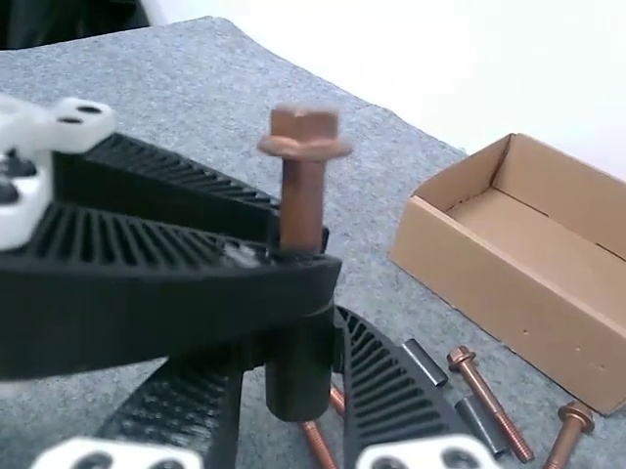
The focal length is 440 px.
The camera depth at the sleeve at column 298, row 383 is twelve centimetres.
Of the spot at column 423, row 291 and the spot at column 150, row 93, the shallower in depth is the spot at column 423, row 291.
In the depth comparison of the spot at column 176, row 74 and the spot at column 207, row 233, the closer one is the spot at column 207, row 233.
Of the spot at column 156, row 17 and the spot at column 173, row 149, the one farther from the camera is the spot at column 156, row 17.
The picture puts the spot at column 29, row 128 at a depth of nine centimetres.
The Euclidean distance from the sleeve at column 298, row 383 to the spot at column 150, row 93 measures forty-nine centimetres.
